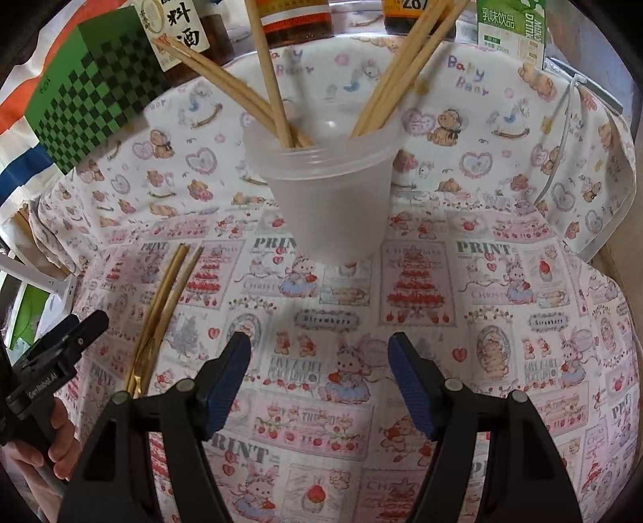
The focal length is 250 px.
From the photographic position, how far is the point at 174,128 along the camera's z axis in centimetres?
17.2

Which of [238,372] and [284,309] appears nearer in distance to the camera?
[238,372]

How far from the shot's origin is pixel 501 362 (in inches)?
4.82

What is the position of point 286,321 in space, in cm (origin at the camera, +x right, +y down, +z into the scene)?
(-2.3, 3.5, 17.0)

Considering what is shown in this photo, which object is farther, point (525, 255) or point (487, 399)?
point (525, 255)

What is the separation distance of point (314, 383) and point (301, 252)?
0.104m

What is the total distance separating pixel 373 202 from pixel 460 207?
0.117 metres

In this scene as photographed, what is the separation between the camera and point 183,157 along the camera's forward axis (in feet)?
0.661

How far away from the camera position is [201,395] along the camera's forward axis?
6.9 cm

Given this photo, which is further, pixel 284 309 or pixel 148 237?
pixel 148 237

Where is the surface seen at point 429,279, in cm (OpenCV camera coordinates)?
(8.1, 0.5, 16.8)

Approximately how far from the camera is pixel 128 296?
0.708 ft

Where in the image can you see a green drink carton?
(510,24)

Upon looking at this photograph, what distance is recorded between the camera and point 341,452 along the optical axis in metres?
0.115

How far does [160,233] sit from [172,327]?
14.6 centimetres

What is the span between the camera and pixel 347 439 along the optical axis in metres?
0.119

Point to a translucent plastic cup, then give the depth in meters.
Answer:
[330,188], 0.121 meters

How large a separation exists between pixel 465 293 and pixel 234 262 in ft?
0.629

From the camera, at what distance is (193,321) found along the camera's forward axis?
0.183 m
